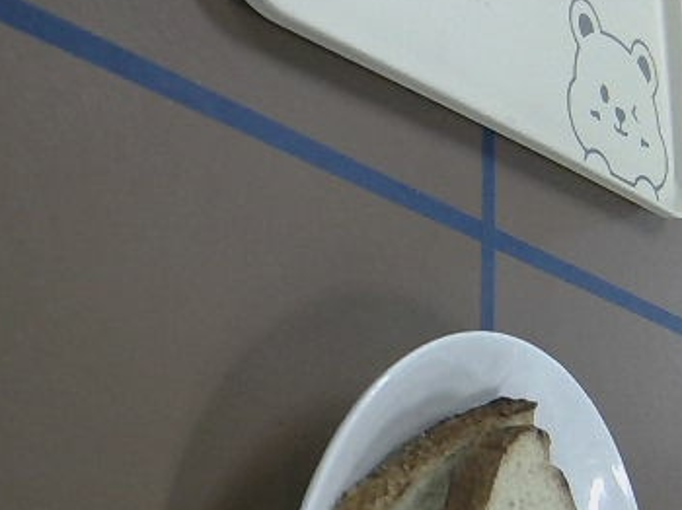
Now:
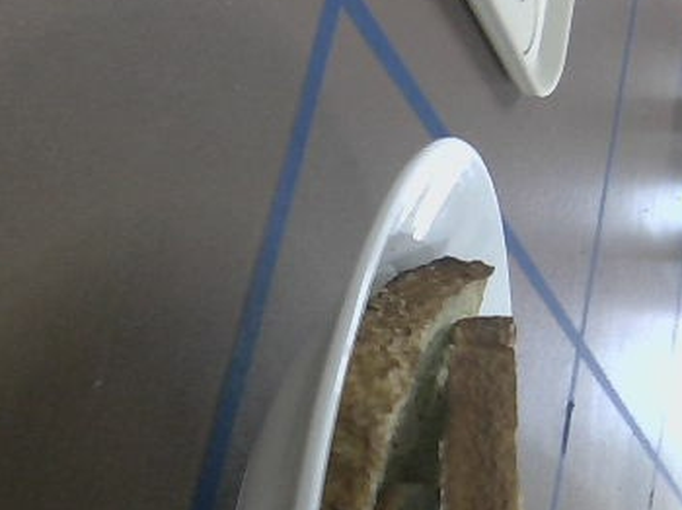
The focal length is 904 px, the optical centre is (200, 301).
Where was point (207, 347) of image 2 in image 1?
hidden
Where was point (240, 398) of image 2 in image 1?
hidden
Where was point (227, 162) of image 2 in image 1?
hidden
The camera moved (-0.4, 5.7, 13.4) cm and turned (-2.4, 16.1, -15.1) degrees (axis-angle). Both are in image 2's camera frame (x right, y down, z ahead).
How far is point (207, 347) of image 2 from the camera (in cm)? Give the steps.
In image 1: hidden, so can't triangulate
Depth by eye ≈ 27.6 cm
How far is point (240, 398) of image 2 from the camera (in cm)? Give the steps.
In image 1: hidden, so can't triangulate
Depth by eye ≈ 29.4 cm
